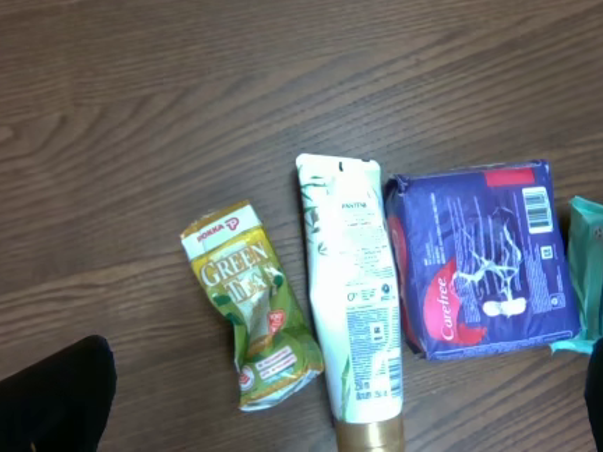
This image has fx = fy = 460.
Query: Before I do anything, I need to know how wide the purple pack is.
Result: 11.8 centimeters
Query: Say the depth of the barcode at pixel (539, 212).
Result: 32.0 centimeters
